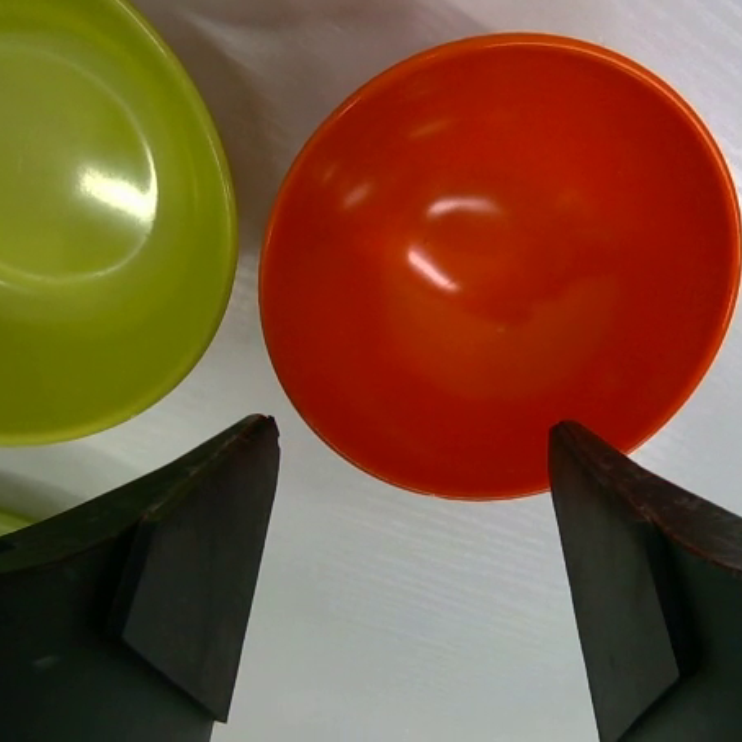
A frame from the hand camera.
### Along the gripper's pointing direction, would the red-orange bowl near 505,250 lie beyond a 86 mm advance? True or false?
false

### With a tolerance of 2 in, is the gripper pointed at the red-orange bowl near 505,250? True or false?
true

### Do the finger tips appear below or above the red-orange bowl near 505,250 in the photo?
below

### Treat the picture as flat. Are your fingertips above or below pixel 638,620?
above

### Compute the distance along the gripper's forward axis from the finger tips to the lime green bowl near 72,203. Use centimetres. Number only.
6.0

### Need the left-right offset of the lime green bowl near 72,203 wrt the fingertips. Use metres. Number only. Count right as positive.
-0.093

